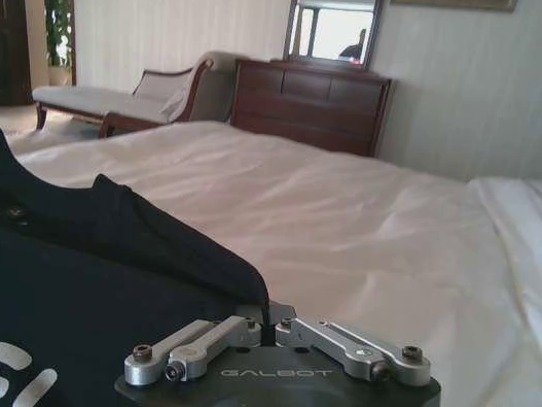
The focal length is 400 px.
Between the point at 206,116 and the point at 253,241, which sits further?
the point at 206,116

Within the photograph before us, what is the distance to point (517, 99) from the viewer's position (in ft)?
9.549

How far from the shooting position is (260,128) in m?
3.117

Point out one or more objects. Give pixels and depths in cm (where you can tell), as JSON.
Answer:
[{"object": "dark wooden dresser", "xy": [315, 104], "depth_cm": 293.8}, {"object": "mirror", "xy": [335, 15]}]

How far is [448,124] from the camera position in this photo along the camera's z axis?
122.12 inches

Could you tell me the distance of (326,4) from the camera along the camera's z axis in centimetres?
315.2

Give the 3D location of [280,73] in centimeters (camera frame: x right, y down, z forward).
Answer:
(6.3, -94.2, 297.4)

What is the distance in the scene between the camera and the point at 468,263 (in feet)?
2.384

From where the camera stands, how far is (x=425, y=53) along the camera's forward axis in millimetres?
3032

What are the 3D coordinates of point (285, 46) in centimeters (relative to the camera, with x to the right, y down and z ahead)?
(11.2, -125.9, 330.0)

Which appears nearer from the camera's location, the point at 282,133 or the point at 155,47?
the point at 282,133

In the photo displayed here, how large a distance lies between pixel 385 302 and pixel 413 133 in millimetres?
2871

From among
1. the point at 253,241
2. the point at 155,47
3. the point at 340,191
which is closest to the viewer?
the point at 253,241

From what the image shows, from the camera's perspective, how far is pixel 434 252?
2.422ft

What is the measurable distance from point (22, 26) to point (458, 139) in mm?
4578

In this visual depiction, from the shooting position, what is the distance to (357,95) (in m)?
2.823

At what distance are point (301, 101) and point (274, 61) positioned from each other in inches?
16.36

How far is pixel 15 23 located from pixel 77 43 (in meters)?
0.910
